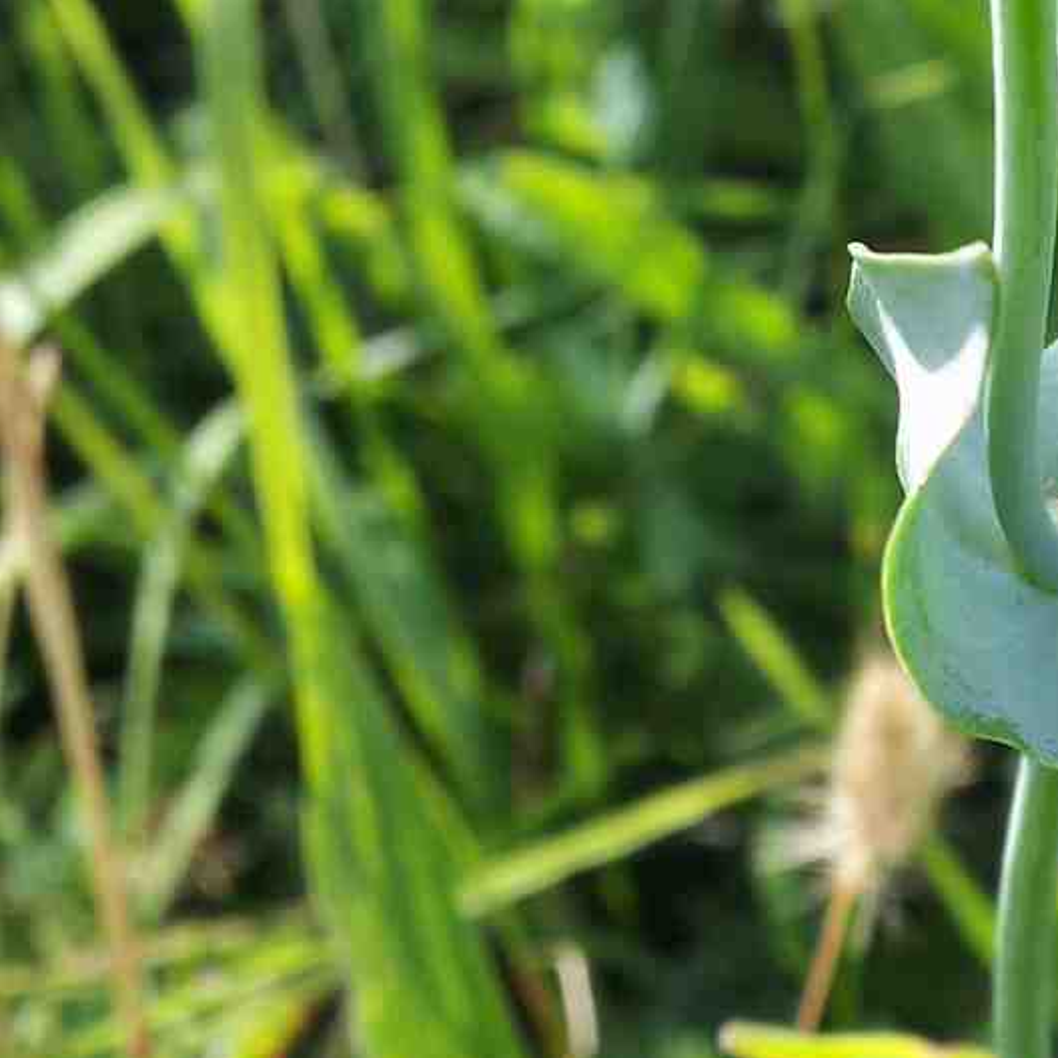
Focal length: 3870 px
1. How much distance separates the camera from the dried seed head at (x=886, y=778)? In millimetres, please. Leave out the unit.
322
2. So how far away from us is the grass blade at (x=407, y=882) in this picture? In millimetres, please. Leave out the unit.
327
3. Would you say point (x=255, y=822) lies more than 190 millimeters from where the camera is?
yes
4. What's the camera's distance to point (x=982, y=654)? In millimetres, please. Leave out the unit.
219
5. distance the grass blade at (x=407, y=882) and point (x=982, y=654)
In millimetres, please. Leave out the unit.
121
